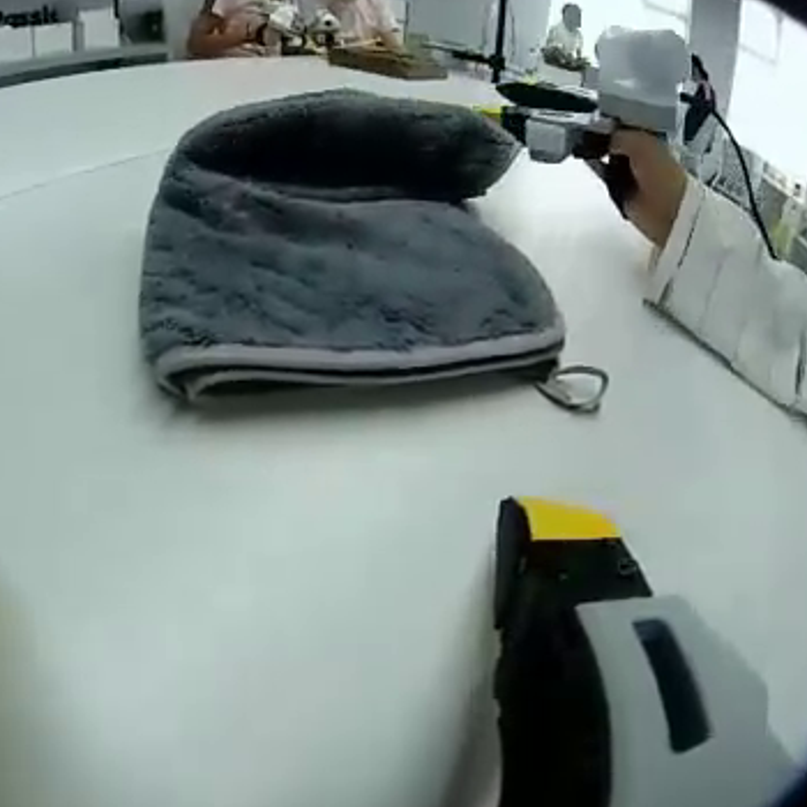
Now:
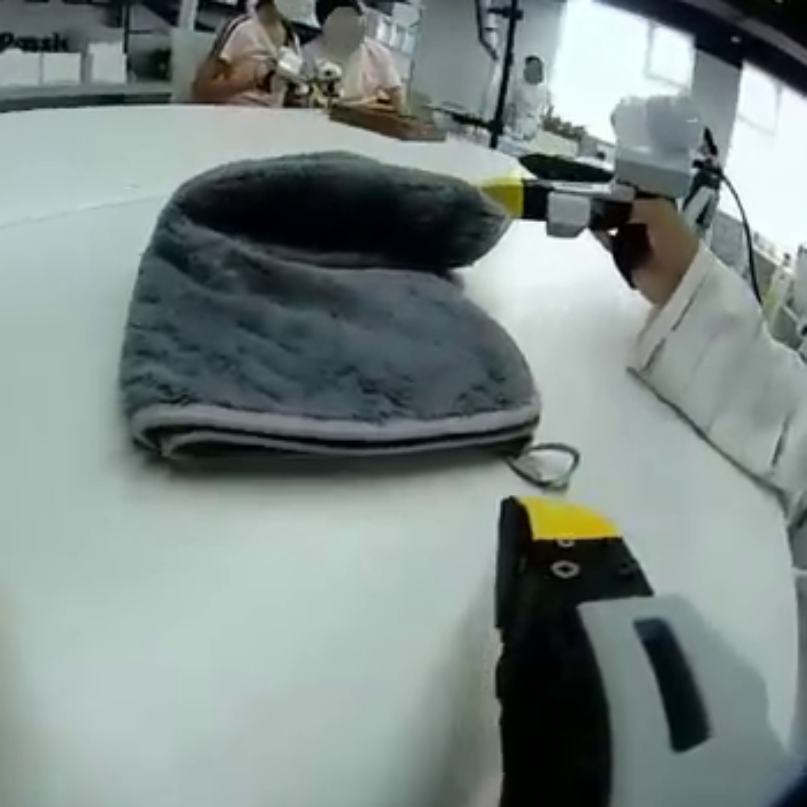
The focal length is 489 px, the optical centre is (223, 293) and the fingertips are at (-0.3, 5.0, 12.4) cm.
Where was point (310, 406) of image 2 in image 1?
[333, 338]
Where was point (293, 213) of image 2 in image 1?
[300, 151]
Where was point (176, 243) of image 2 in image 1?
[185, 189]
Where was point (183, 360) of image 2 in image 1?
[201, 303]
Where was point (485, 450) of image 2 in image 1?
[512, 375]
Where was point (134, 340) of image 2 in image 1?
[151, 287]
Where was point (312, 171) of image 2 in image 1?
[315, 109]
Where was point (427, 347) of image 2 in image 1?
[446, 273]
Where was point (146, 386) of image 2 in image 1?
[167, 330]
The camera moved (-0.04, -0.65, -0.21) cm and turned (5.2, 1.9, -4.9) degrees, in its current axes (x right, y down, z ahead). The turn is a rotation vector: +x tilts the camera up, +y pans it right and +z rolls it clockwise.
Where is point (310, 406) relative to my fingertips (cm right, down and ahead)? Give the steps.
Match in image 1: (333, 338)
Lens distortion: too large to triangulate
Depth by eye ≈ 16.9 cm
Right of the camera = (x - centre x) × depth / focal length = (310 - 223) × 16.9 / 489 = 3.0 cm
Down from the camera = (y - centre y) × depth / focal length = (406 - 293) × 16.9 / 489 = 3.9 cm
From the fingertips = (right, down, depth) - fingertips = (3.0, 3.9, 16.9) - (-0.3, 5.0, 12.4) = (3.3, -1.1, 4.5) cm
Between the fingers? no
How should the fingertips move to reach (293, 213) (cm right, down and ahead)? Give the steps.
Match in image 1: (300, 151)
Lens distortion: small
With the camera's turn undone = (300, 151) rotated by (-5.2, -1.9, 4.9) degrees = (292, 205)
Parallax in y = 205 - 213 = -8 px, too small to triangulate
Depth by eye ≈ 27.3 cm
Right of the camera ≈ 4.0 cm
Down from the camera ≈ -4.6 cm
From the fingertips = (right, down, depth) - fingertips = (4.0, -4.6, 27.3) - (-0.3, 5.0, 12.4) = (4.3, -9.6, 14.9) cm
Between the fingers? no
